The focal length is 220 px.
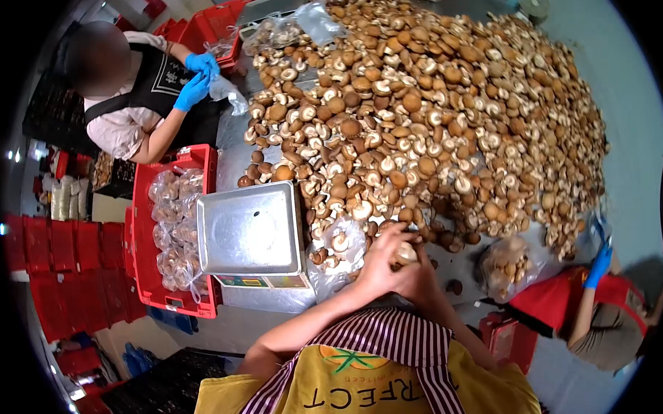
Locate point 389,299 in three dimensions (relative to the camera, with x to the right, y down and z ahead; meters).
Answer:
(0.168, 0.275, 0.599)

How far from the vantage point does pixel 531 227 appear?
0.523 meters

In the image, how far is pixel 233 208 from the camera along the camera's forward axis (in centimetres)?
60.6

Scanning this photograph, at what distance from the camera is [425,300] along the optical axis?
0.396 m

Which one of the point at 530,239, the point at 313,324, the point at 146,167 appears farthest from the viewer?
the point at 146,167

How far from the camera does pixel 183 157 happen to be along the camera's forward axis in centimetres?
69.4

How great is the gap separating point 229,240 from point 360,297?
1.350 ft

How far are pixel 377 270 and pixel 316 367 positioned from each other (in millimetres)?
219

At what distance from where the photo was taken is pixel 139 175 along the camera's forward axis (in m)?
0.662

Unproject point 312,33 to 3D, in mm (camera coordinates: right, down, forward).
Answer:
(-74, -620, 614)

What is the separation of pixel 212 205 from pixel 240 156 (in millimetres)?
216

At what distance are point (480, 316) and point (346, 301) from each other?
5.066 ft

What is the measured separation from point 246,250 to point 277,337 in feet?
0.963

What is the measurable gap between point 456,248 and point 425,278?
214mm

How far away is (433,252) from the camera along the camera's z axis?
0.587 meters

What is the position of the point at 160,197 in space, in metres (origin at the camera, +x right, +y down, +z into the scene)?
(-0.723, -0.037, 0.729)

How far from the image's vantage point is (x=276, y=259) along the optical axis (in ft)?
1.835

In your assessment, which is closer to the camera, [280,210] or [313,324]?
[313,324]

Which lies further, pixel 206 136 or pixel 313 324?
pixel 206 136

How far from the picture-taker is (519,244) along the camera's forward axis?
488mm

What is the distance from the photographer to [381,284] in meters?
0.392

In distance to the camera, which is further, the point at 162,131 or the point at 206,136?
the point at 206,136

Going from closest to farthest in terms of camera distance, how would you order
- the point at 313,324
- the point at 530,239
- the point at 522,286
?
the point at 313,324, the point at 522,286, the point at 530,239
